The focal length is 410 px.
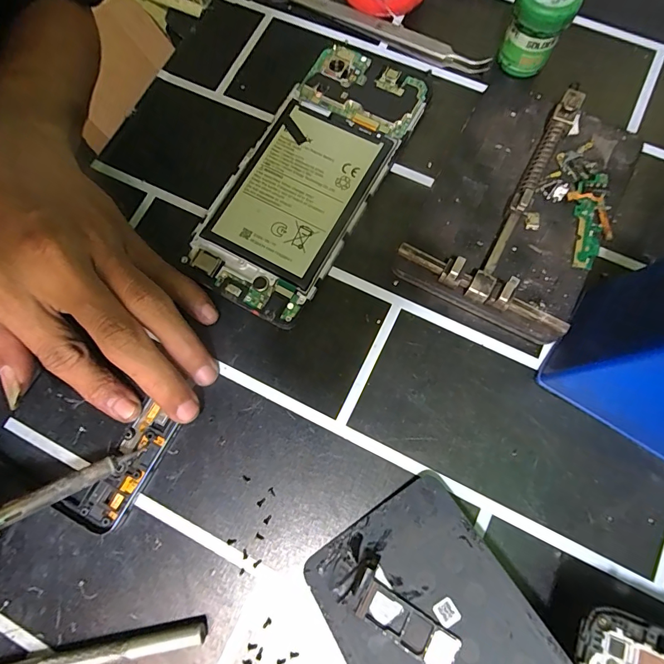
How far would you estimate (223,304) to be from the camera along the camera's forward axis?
0.212 meters

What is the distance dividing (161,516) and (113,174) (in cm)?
18.7

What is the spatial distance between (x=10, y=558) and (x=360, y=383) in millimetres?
180

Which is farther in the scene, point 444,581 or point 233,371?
point 233,371

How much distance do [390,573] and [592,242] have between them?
0.599 feet

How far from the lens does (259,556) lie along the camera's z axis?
0.597 ft

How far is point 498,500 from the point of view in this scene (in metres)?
0.184

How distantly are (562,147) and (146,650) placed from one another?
309 mm

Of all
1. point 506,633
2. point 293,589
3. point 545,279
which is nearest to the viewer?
point 506,633

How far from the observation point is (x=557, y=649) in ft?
0.484

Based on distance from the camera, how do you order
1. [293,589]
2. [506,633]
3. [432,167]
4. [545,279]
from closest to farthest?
[506,633] → [293,589] → [545,279] → [432,167]

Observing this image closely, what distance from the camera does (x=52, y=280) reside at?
17.1 cm

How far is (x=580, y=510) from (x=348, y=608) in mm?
111

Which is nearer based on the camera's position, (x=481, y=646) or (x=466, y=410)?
(x=481, y=646)

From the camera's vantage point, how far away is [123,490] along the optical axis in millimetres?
190

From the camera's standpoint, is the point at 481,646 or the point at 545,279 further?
the point at 545,279

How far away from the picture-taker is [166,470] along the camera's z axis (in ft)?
0.634

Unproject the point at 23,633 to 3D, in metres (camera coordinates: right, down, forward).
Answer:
(-0.136, 0.132, 0.179)

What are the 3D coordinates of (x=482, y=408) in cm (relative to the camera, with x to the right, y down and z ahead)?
(7.2, 3.6, 19.5)

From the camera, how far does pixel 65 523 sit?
190 millimetres

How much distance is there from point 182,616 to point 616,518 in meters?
0.196

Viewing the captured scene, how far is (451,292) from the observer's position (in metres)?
0.202

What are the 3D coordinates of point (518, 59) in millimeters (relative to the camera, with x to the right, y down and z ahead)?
(105, -153, 229)
